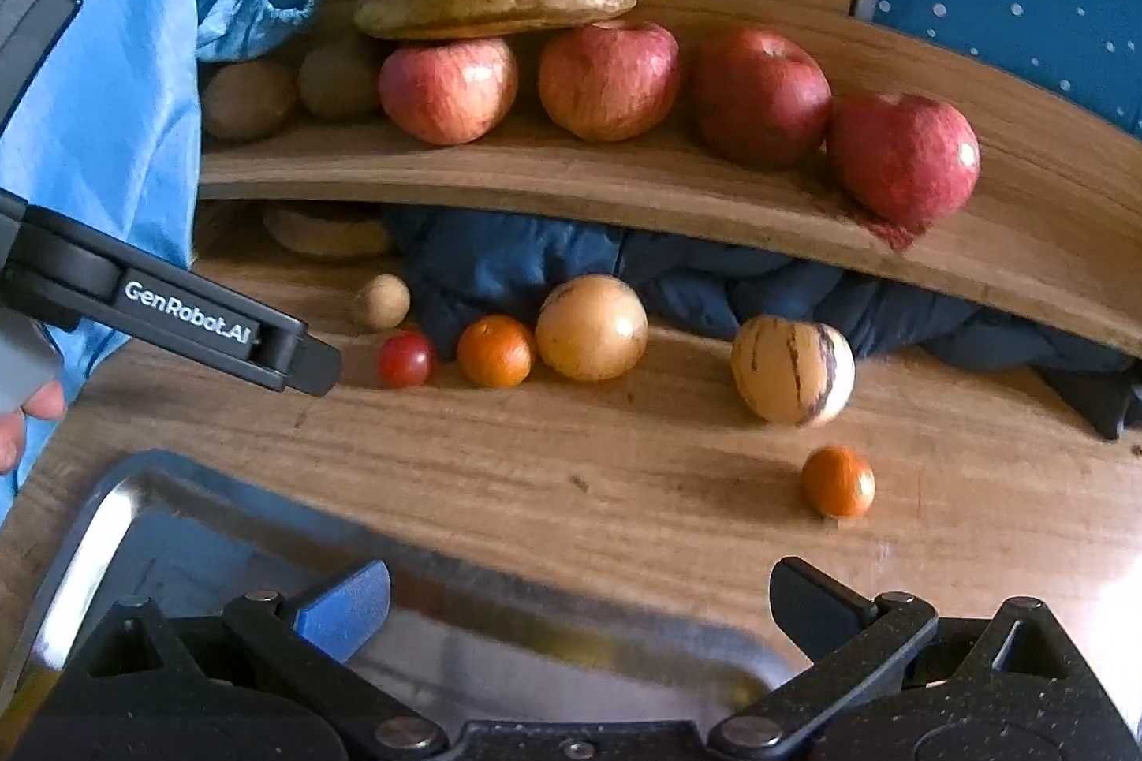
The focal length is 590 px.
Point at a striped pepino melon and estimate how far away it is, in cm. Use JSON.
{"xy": [792, 370], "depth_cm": 21.3}
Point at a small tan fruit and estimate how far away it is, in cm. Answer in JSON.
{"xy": [382, 301], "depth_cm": 26.2}
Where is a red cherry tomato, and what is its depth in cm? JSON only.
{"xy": [405, 359], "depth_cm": 24.6}
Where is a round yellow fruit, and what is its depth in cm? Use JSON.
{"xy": [592, 327], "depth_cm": 23.7}
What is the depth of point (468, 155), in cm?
25.4
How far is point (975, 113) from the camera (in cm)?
23.3
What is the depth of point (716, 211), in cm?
22.9
